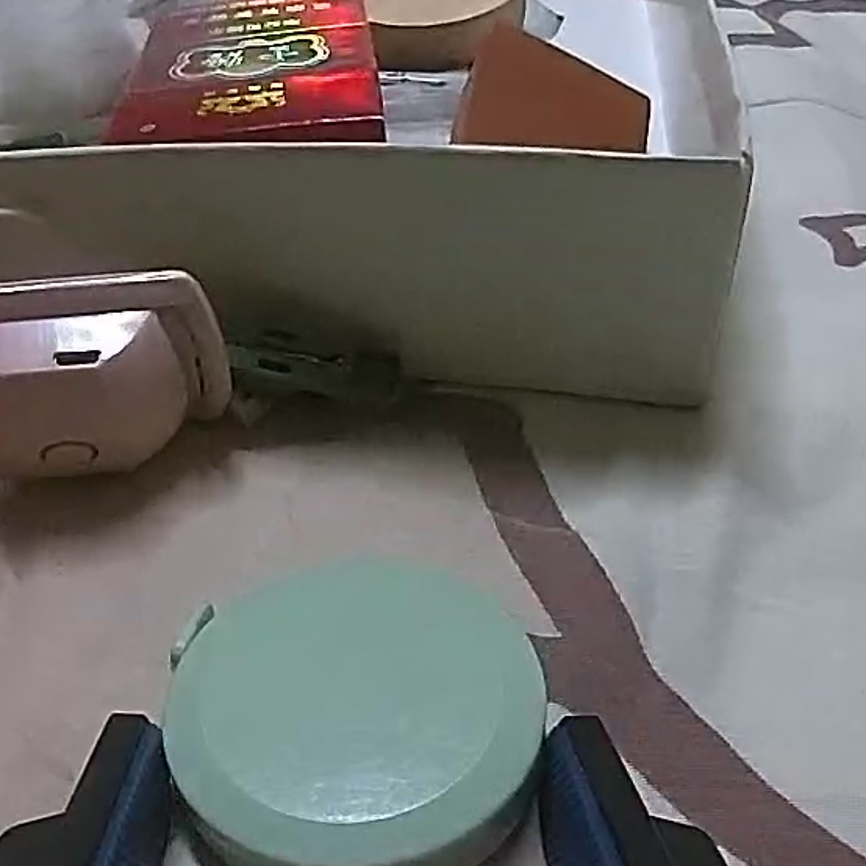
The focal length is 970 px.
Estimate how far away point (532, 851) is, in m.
0.112
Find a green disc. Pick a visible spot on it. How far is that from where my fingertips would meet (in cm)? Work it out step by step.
Where the fingertips would meet: pixel (366, 759), depth ≈ 12.9 cm
Green disc: pixel (352, 715), depth ≈ 11.6 cm
Ahead = object depth - fingertip depth = 11.6 - 12.9 = -1.3 cm
Right of the fingertips ≈ -0.2 cm
Down from the fingertips ≈ -0.9 cm
Straight-line distance = sqrt(ahead^2 + right^2 + down^2) = sqrt((-1.3)^2 + (-0.2)^2 + (-0.9)^2) = 1.6 cm
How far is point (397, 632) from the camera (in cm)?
12.5
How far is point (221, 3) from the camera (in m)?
0.229
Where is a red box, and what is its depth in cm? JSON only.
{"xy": [283, 66], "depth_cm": 19.4}
